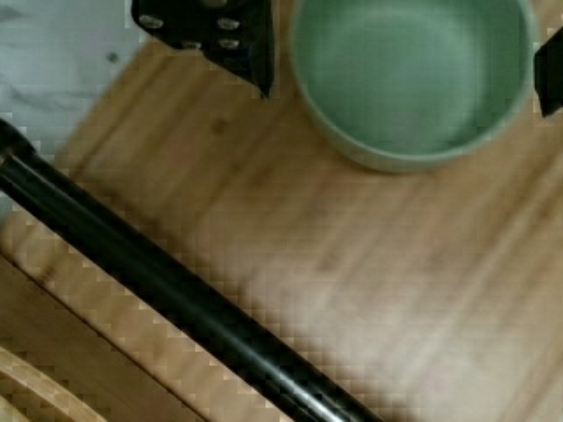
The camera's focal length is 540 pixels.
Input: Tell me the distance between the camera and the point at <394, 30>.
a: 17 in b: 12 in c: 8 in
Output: b
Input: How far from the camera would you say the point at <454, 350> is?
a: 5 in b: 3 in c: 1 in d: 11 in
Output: d
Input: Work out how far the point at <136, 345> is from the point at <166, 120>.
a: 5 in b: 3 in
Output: a
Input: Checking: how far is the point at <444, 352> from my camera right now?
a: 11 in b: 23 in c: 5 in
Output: a
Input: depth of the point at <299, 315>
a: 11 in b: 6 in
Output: a
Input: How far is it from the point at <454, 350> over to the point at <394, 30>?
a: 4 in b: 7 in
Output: b
